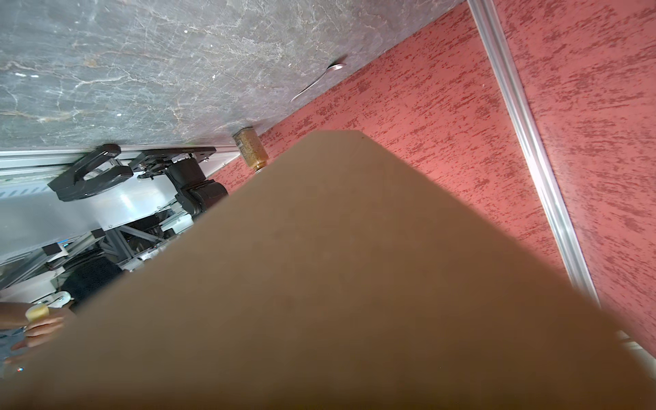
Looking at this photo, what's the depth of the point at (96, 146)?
33 cm

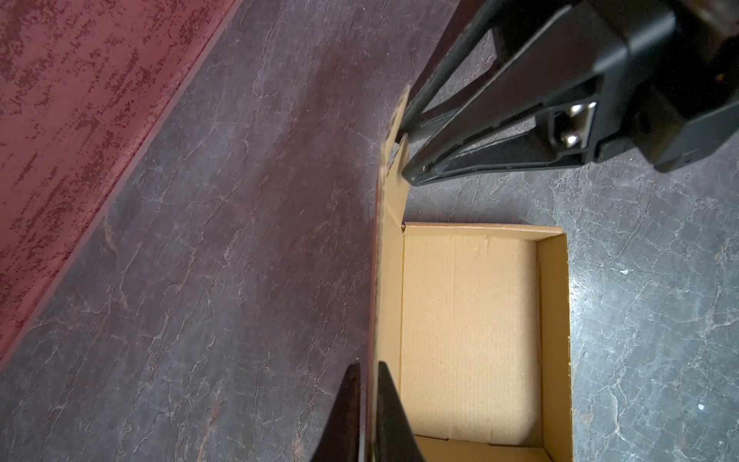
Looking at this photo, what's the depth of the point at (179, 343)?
30 cm

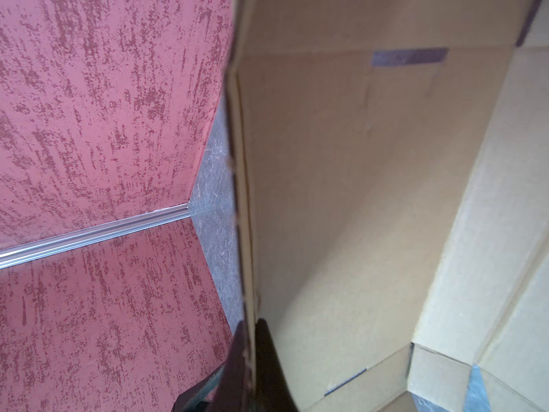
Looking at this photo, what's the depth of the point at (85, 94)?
30 cm

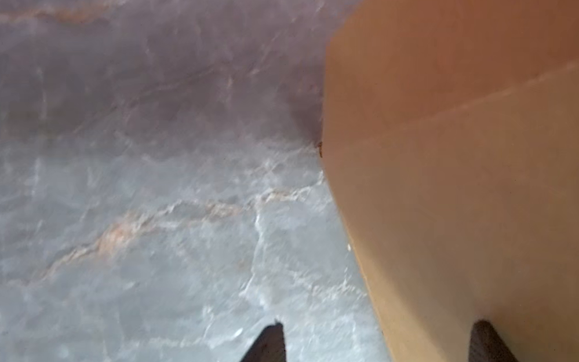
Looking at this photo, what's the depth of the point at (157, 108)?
21 cm

